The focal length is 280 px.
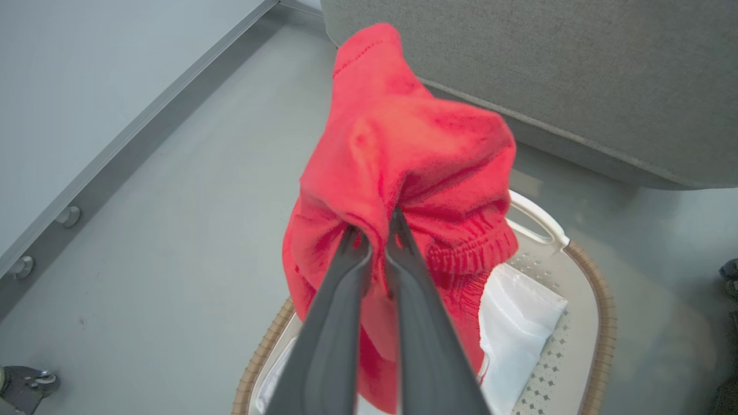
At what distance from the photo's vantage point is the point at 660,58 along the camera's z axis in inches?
8.71

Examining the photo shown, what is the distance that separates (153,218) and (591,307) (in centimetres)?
64.4

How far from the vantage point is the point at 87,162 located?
0.439 metres

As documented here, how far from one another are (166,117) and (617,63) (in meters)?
0.735

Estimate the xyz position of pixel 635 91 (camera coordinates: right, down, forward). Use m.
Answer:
(0.249, -0.109, 0.250)

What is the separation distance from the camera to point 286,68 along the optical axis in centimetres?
61.3

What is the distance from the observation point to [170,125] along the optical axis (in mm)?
573

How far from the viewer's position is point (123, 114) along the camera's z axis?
1.487 ft

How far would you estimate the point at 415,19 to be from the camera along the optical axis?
31.9cm

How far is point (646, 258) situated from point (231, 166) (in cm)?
70.9

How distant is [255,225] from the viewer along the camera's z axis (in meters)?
0.474

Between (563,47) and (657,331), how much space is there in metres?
0.408

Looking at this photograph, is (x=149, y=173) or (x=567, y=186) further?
(x=149, y=173)

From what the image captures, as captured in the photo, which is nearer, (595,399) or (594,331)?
(595,399)

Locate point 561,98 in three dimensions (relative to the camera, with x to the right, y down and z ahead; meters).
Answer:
(0.208, -0.118, 0.297)

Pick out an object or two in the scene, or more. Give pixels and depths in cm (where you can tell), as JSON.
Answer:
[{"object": "white liner sheet", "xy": [520, 323], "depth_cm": 30.0}, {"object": "basket", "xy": [600, 300], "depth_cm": 21.4}, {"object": "red shorts", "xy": [403, 149]}, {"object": "seat", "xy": [578, 85], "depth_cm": 27.7}]

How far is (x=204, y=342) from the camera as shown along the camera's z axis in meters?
0.405

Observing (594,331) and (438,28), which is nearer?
(594,331)
